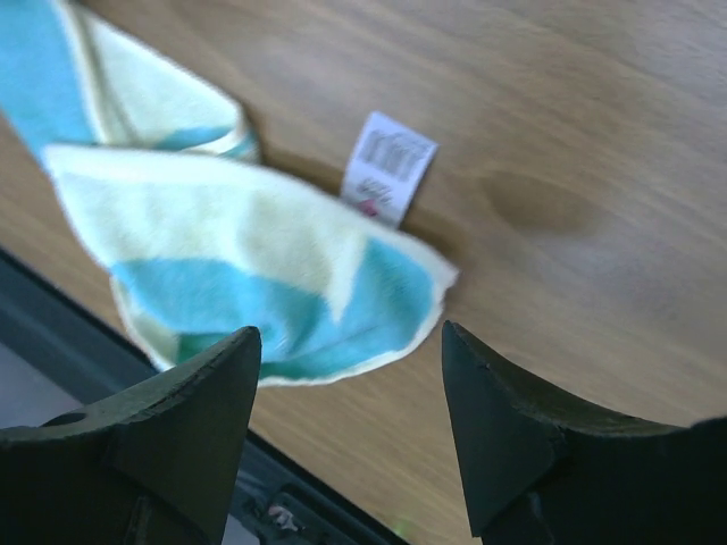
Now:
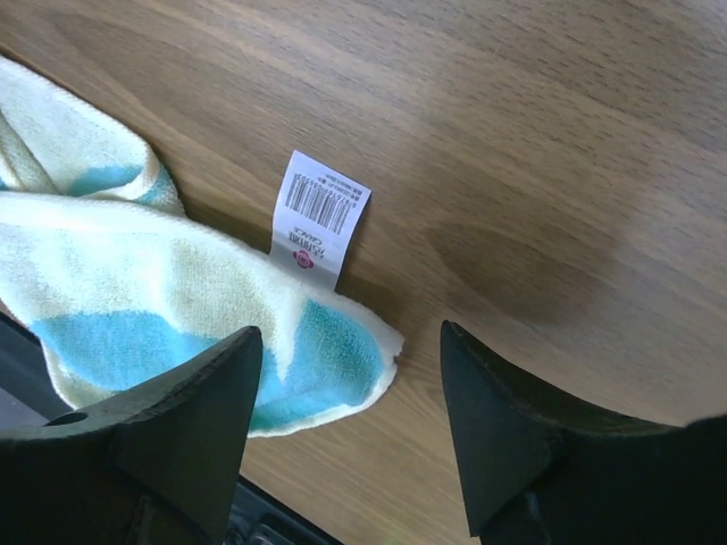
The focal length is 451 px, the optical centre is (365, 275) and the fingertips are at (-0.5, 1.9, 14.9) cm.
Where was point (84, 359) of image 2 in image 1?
[155, 300]
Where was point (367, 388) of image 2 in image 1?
[411, 333]
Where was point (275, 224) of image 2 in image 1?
[347, 175]
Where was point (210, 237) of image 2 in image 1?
[284, 189]
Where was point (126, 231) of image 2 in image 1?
[206, 183]
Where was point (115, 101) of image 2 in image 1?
[217, 70]
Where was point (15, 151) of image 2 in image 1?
[113, 113]
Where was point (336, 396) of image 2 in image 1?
[380, 344]
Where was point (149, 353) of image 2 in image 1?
[215, 297]
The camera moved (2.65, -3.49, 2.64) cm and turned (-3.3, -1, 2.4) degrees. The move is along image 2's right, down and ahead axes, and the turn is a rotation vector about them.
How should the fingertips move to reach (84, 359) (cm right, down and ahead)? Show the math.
Same point in image 1: (155, 300)
Lens distortion: small
With the camera's turn undone = (155, 300) rotated by (3.3, 1, -2.4) degrees = (166, 282)
Parallax in x = 166 - 84 = 82 px
Pixels from centre = 166 - 365 = -199 px
Depth = (focal length * move right - pixels from centre * move ahead) / parallax = (451 * 2.65 - (-199) * 2.64) / 82 = (1195.15 - (-525.36)) / 82 = 1720.51 / 82 = 21.0 cm
Right of the camera: about -13.3 cm
Down from the camera: about 3.9 cm
Offset = (right, down, depth) - fingertips = (-13.3, 3.9, 21.0) - (-0.5, 1.9, 14.9) = (-12.8, 2.0, 6.1) cm
Between the fingers? no
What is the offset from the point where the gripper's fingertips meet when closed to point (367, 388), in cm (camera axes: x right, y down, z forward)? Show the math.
Same point in image 1: (411, 333)
Lens distortion: small
With the camera's turn undone = (411, 333) rotated by (3.3, 1, -2.4) degrees = (421, 305)
Parallax in y = 305 - 388 = -83 px
Pixels from centre = 305 - 275 = 30 px
Depth = (focal length * move down - pixels from centre * move ahead) / parallax = (451 * (-3.49) - 30 * 2.64) / (-83) = (-1573.99 - 79.2) / (-83) = -1653.19 / (-83) = 19.9 cm
Right of the camera = (x - centre x) * depth / focal length = (367 - 365) * 19.9 / 451 = 0.1 cm
Down from the camera = (y - centre y) * depth / focal length = (388 - 275) * 19.9 / 451 = 5.0 cm
Offset = (right, down, depth) - fingertips = (0.1, 5.0, 19.9) - (-0.5, 1.9, 14.9) = (0.6, 3.1, 5.0) cm
Between the fingers? no
